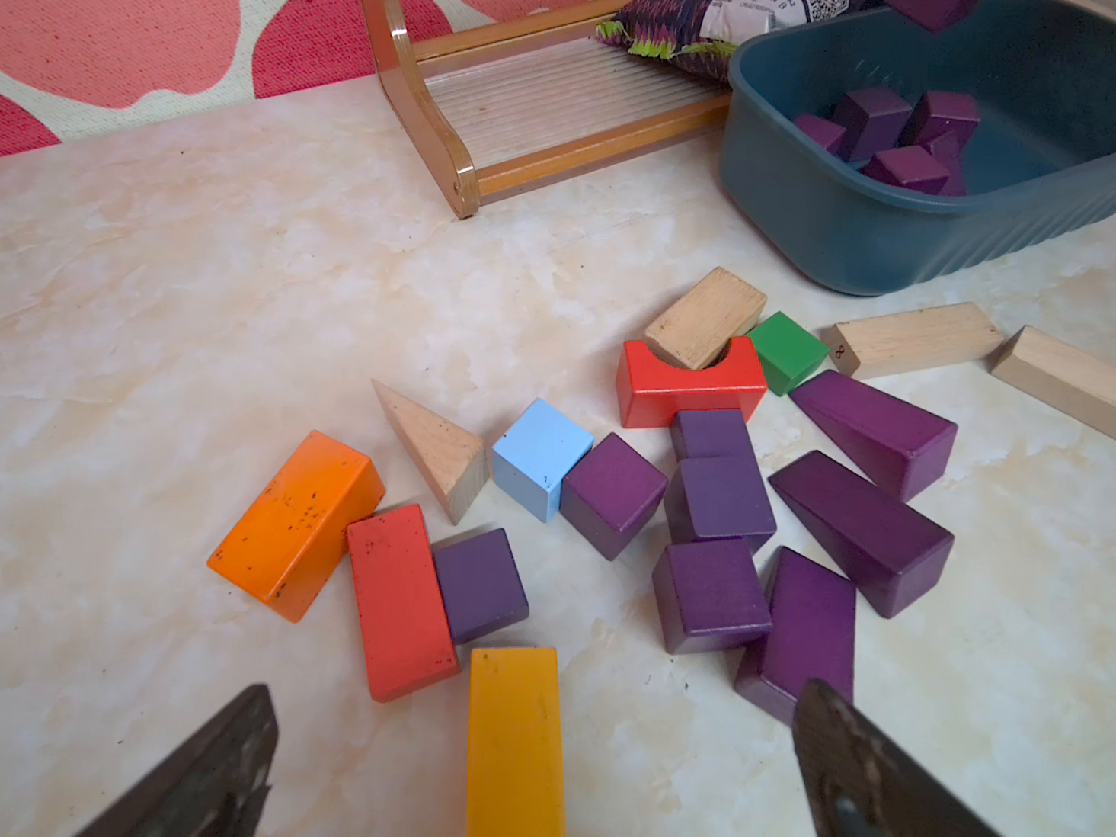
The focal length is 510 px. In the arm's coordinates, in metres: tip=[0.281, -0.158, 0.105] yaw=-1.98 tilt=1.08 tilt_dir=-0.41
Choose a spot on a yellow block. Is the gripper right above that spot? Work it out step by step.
Yellow block: pixel (514, 772)
Going straight down, the gripper lands at: (532, 741)
Gap right in the picture: about -0.005 m
Gap up in the picture: about -0.008 m
Picture right, in the arm's axes = (cos(yaw), sin(yaw)) = (cos(-1.98), sin(-1.98)) = (-0.398, -0.917)
Picture up, in the arm's axes = (-sin(yaw), cos(yaw)) = (0.917, -0.398)
Move = gap right * picture right + gap up * picture up = -0.005 * (-0.398, -0.917) + (-0.008) * (0.917, -0.398) = (-0.005, 0.008) m
Target = tip + move = (0.281, -0.158) + (-0.005, 0.008) = (0.276, -0.150) m
Length of the move = sqrt((-0.005)^2 + 0.008^2) = 0.009 m
Lined up (within 0.02 m)? 0.009 < 0.02, so yes
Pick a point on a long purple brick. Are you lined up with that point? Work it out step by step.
Long purple brick: pixel (884, 543)
Going straight down, the gripper lands at: (532, 741)
Gap right in the picture: about 0.132 m
Gap up in the picture: about 0.057 m
Picture right, in the arm's axes = (cos(yaw), sin(yaw)) = (cos(-1.98), sin(-1.98)) = (-0.398, -0.917)
Picture up, in the arm's axes = (-sin(yaw), cos(yaw)) = (0.917, -0.398)
Move = gap right * picture right + gap up * picture up = 0.132 * (-0.398, -0.917) + 0.057 * (0.917, -0.398) = (0.000, -0.144) m
Target = tip + move = (0.281, -0.158) + (0.000, -0.144) = (0.281, -0.302) m
Length of the move = sqrt(0.000^2 + (-0.144)^2) = 0.144 m
Lined up (within 0.02 m)? 0.144 >= 0.02, so no
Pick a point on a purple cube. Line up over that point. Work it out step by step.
Purple cube: pixel (808, 648)
Going straight down, the gripper lands at: (532, 741)
Gap right in the picture: about 0.094 m
Gap up in the picture: about 0.024 m
Picture right, in the arm's axes = (cos(yaw), sin(yaw)) = (cos(-1.98), sin(-1.98)) = (-0.398, -0.917)
Picture up, in the arm's axes = (-sin(yaw), cos(yaw)) = (0.917, -0.398)
Move = gap right * picture right + gap up * picture up = 0.094 * (-0.398, -0.917) + 0.024 * (0.917, -0.398) = (-0.015, -0.096) m
Target = tip + move = (0.281, -0.158) + (-0.015, -0.096) = (0.266, -0.254) m
Length of the move = sqrt((-0.015)^2 + (-0.096)^2) = 0.097 m
Lined up before the move (within 0.02 m)? 0.097 >= 0.02, so no
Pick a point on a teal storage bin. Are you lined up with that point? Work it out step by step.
Teal storage bin: pixel (1098, 102)
Going straight down, the gripper lands at: (532, 741)
Gap right in the picture: about 0.334 m
Gap up in the picture: about 0.293 m
Picture right, in the arm's axes = (cos(yaw), sin(yaw)) = (cos(-1.98), sin(-1.98)) = (-0.398, -0.917)
Picture up, in the arm's axes = (-sin(yaw), cos(yaw)) = (0.917, -0.398)
Move = gap right * picture right + gap up * picture up = 0.334 * (-0.398, -0.917) + 0.293 * (0.917, -0.398) = (0.136, -0.423) m
Target = tip + move = (0.281, -0.158) + (0.136, -0.423) = (0.417, -0.581) m
Length of the move = sqrt(0.136^2 + (-0.423)^2) = 0.444 m
Lined up (within 0.02 m)? 0.444 >= 0.02, so no
